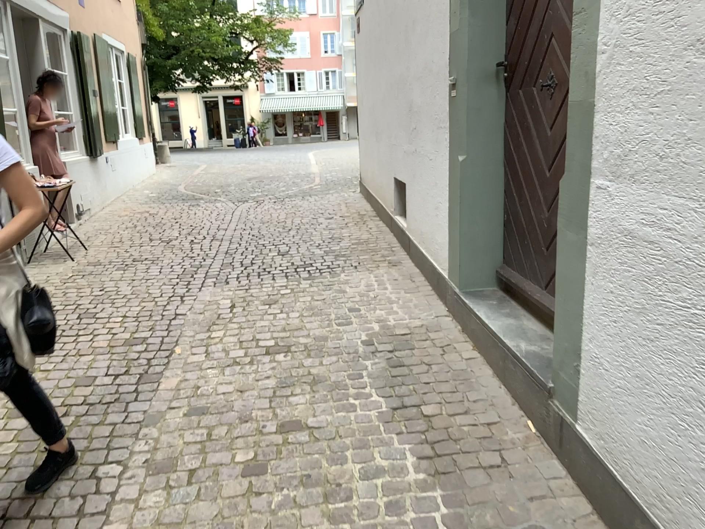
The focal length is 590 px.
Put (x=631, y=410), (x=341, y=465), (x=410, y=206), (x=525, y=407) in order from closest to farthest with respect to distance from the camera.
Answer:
(x=631, y=410), (x=341, y=465), (x=525, y=407), (x=410, y=206)

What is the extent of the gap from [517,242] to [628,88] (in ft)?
5.46

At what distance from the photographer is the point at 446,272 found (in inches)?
144

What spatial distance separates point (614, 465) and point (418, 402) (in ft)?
3.21

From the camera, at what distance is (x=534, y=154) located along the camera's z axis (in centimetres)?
293

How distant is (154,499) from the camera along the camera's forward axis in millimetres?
2145

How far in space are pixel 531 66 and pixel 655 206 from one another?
157cm

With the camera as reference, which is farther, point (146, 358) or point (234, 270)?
point (234, 270)

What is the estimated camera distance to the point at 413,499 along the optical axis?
80.6 inches

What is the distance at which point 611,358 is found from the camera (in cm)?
181

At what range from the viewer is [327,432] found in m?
2.48

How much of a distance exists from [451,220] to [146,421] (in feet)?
6.52

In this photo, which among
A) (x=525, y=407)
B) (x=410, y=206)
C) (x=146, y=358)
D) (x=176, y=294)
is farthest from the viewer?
(x=410, y=206)

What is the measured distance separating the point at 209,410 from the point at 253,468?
53 centimetres

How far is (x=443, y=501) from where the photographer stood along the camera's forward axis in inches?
79.6

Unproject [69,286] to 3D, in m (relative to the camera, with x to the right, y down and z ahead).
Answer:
(-2.20, 0.17, 4.65)

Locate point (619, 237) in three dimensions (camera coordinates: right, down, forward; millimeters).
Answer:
(801, -82, 1721)

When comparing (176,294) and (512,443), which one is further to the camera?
(176,294)

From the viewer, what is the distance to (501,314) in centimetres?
304

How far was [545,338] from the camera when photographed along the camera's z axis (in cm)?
262

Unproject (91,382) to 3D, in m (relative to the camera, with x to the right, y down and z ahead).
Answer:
(-1.33, 0.61, 3.05)

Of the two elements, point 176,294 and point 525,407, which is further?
point 176,294

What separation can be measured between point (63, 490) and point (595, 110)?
230 centimetres
